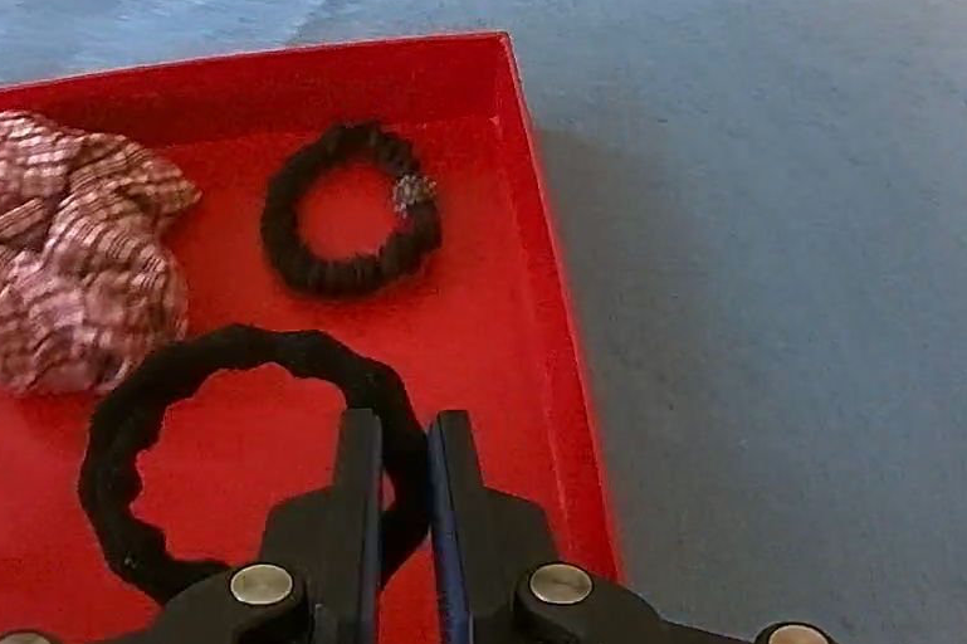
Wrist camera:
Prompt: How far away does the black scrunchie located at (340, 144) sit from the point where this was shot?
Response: The black scrunchie located at (340, 144) sits about 23.3cm away.

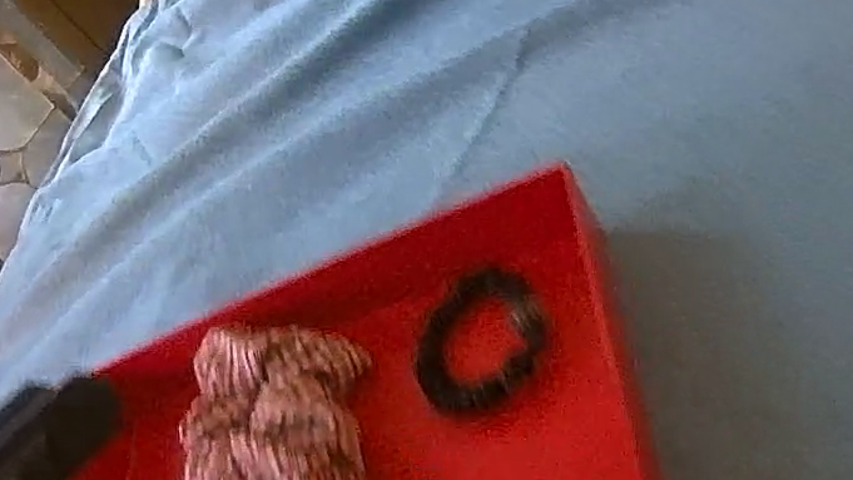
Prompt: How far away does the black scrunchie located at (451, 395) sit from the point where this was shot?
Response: The black scrunchie located at (451, 395) sits about 26.0cm away.

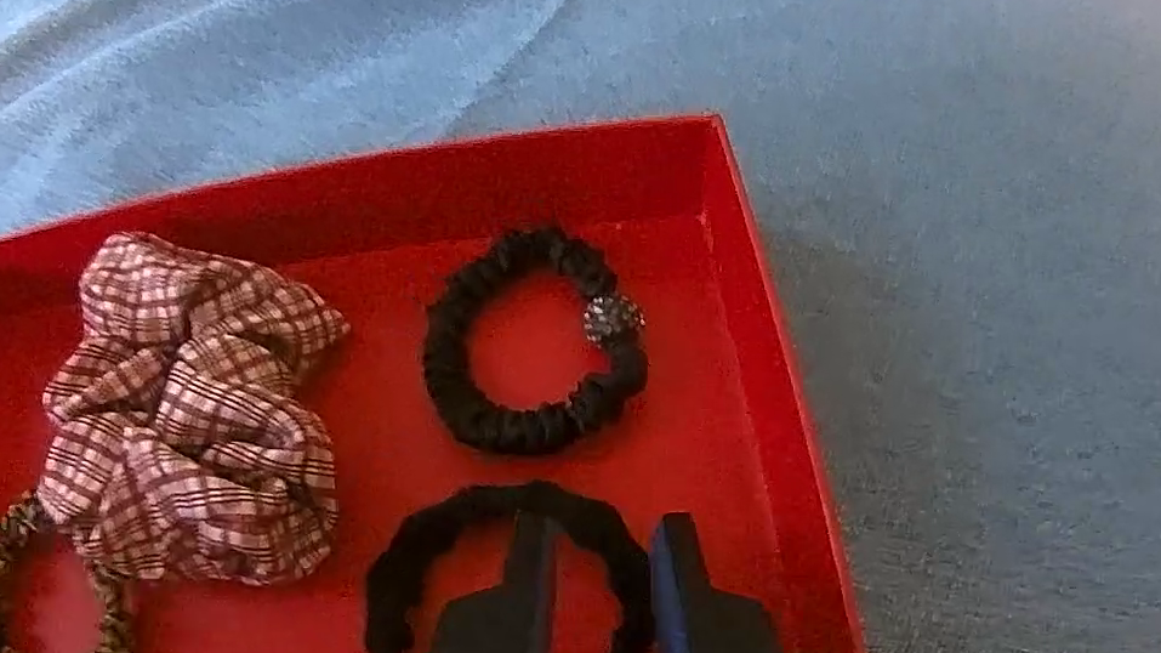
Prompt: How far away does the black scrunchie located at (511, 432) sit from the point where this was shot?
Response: The black scrunchie located at (511, 432) sits about 15.9cm away.

